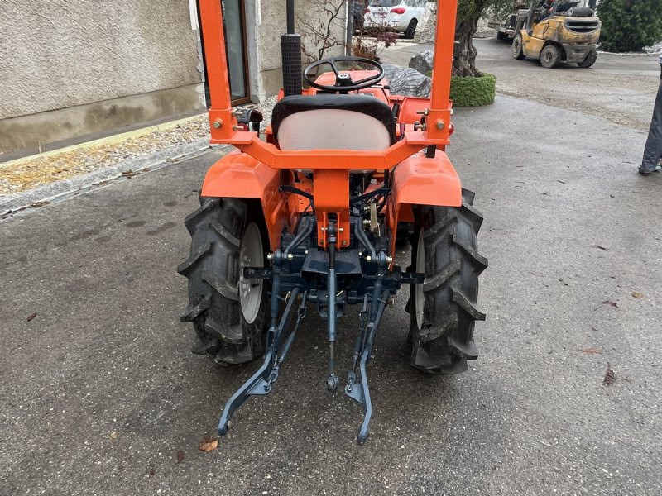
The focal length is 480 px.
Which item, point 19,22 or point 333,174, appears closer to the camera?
point 333,174

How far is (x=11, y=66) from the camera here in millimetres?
4879

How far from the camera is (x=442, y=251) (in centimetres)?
214

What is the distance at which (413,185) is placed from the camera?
208 centimetres

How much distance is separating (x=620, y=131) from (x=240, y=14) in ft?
20.8

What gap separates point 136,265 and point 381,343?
1957mm

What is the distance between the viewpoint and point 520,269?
3625 millimetres

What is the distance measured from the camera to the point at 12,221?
4.19 meters

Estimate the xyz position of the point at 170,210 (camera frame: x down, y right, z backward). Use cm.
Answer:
(-36, -151, -451)

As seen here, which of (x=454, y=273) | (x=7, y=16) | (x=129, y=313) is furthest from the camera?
(x=7, y=16)

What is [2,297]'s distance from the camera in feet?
10.3

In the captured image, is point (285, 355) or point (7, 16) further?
point (7, 16)

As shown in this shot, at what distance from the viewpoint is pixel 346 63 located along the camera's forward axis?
8.98 meters

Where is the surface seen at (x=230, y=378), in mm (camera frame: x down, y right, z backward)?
(670, -517, -2457)

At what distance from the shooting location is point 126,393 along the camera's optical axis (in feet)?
7.77

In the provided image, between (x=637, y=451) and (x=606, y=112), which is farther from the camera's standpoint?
(x=606, y=112)

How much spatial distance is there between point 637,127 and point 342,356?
756 centimetres

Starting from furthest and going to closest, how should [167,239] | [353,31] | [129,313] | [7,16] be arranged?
1. [353,31]
2. [7,16]
3. [167,239]
4. [129,313]

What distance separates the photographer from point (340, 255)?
225 centimetres

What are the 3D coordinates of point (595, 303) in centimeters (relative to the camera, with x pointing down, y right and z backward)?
(37, 177, -320)

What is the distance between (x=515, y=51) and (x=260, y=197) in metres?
16.3

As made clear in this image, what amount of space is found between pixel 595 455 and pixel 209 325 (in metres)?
1.78

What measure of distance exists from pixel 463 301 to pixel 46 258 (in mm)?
3142
